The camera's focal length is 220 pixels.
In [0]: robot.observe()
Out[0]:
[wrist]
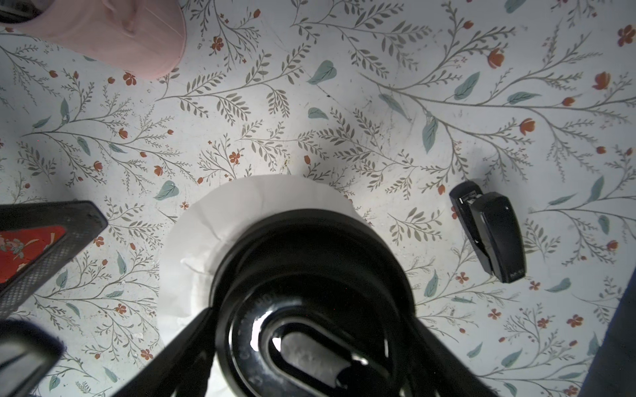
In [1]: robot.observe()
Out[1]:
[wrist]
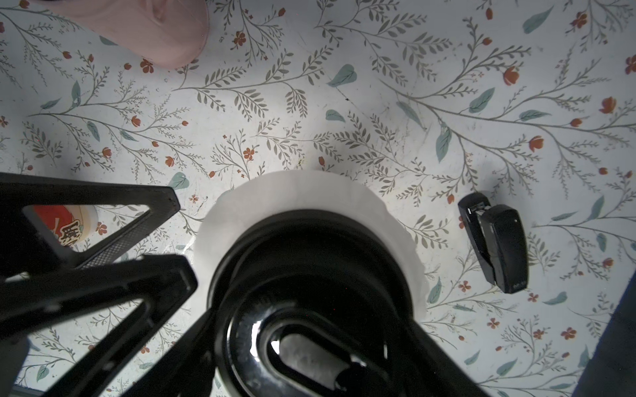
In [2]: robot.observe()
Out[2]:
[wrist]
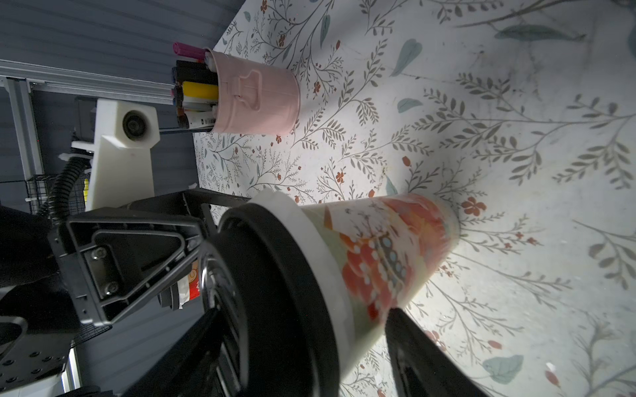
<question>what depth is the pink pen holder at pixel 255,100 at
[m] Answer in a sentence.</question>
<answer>The camera is 0.279 metres from the pink pen holder at pixel 255,100.</answer>
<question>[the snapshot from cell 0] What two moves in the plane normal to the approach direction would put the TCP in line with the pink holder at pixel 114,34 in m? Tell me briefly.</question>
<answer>Just 0.153 metres to the left and 0.115 metres up.</answer>
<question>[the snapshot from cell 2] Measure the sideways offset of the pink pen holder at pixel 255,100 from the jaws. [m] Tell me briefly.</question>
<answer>Estimate: 0.069 metres to the left.</answer>
